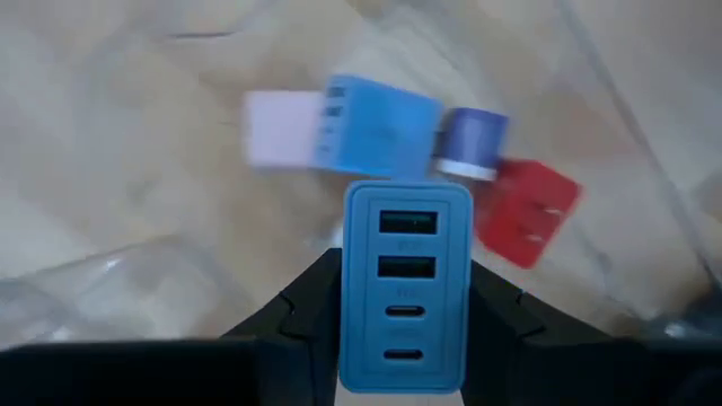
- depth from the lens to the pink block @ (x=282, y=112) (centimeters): 19.6
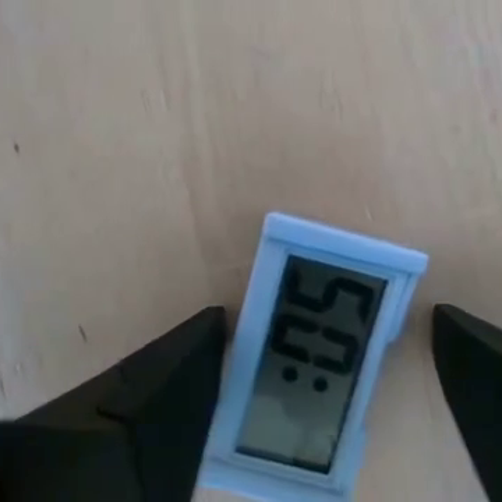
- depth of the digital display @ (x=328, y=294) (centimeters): 9.4
